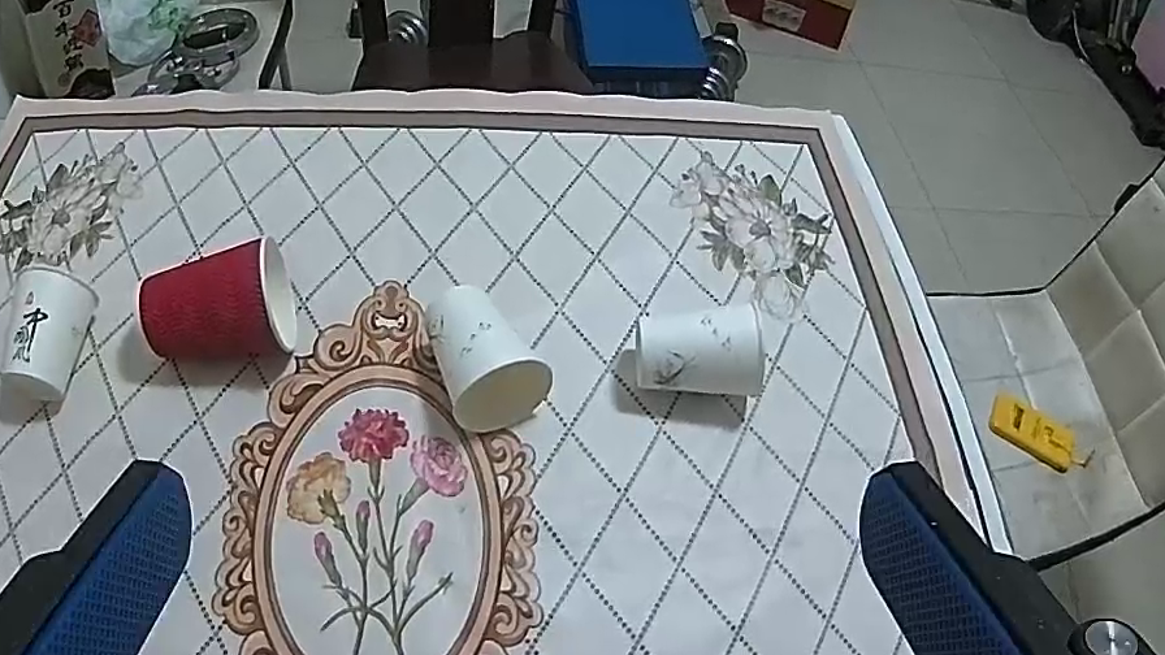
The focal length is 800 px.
End to end, the white paper cup at pixel (492, 373) spans about 105 mm.
To grasp the white paper cup at pixel (492, 373), the gripper must open about 59 mm.
From where the picture was taken, the white paper cup at pixel (492, 373) is about 518 mm away.
